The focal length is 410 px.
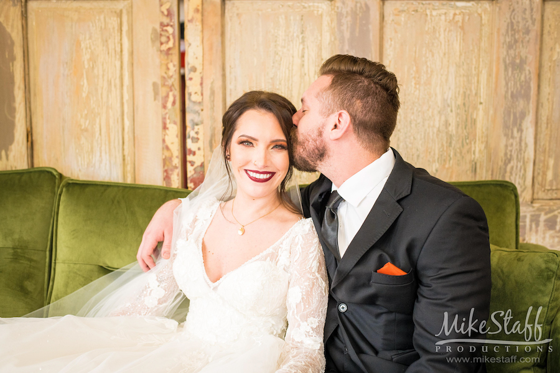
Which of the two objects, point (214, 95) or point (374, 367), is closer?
point (374, 367)

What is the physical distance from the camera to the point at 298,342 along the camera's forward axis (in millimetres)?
1521

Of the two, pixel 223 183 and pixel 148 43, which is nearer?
pixel 223 183

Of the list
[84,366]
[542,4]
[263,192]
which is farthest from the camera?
[542,4]

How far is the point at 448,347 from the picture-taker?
1332 millimetres

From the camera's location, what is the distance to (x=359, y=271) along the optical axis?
150cm

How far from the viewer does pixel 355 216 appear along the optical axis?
1649mm

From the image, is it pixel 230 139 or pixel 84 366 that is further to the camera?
pixel 230 139

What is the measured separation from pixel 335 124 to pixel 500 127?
1513 mm

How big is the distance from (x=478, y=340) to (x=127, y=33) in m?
2.60

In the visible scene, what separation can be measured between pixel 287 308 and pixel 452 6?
2148 mm

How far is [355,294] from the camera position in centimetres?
153

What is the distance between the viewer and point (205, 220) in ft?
6.39

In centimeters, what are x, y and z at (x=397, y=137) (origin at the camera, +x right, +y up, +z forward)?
(77, 32, 268)

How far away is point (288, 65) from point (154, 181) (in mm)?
1175

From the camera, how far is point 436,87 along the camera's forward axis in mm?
2631

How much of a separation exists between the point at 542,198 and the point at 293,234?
6.35ft

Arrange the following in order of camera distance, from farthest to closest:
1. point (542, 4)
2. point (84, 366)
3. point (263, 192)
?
1. point (542, 4)
2. point (263, 192)
3. point (84, 366)

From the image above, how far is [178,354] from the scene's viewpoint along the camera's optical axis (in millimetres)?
1585

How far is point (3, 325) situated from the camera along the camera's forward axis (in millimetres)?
1613

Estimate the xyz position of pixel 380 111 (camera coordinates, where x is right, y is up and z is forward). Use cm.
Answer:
(42, 32, 172)

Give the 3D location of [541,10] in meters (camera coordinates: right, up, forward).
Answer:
(1.63, 1.10, 2.55)

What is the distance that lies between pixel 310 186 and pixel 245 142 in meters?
0.46
